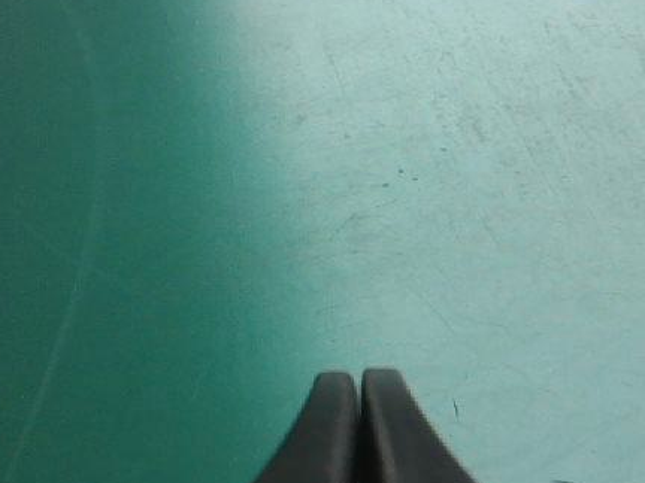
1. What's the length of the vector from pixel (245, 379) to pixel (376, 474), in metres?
About 0.237m
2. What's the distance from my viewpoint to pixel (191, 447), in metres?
About 0.303m
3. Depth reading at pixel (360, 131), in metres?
About 0.415m
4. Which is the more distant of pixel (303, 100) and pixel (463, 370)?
Pixel (303, 100)
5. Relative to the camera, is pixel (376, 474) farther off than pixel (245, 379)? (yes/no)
No
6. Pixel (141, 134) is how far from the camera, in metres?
About 0.422m
